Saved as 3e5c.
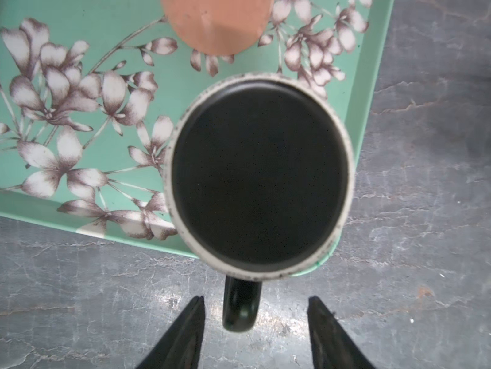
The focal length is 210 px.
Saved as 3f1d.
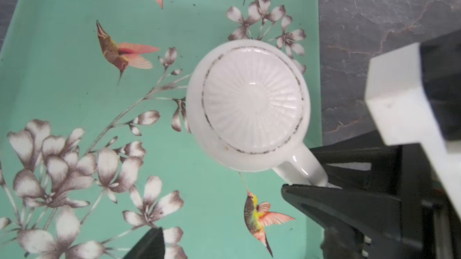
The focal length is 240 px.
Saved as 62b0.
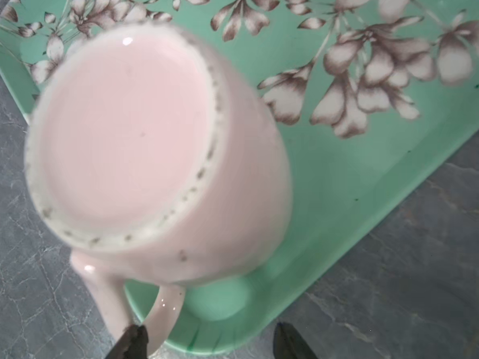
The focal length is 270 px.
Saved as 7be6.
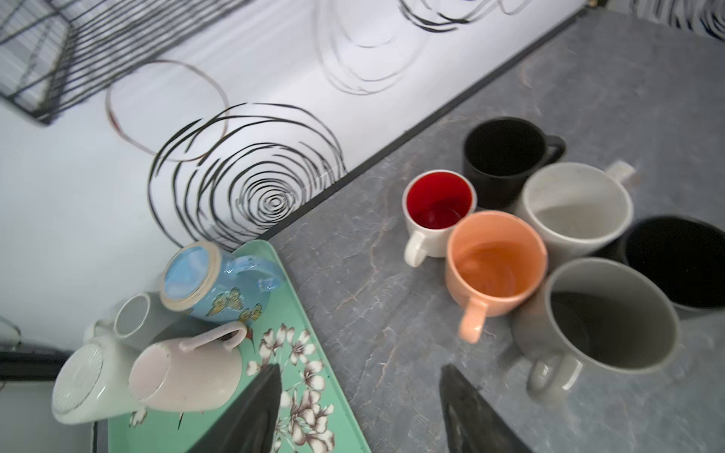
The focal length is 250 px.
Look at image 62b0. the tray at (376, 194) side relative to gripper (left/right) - right
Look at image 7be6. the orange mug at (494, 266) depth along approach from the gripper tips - 0.207 meters
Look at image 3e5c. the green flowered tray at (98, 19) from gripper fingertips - 0.224 meters
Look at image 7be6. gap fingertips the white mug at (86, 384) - 0.414 meters
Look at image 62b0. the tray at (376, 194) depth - 0.133 meters
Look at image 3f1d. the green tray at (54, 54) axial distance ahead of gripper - 0.169 meters
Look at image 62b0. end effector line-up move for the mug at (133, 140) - left 0.017 meters, then up 0.068 meters
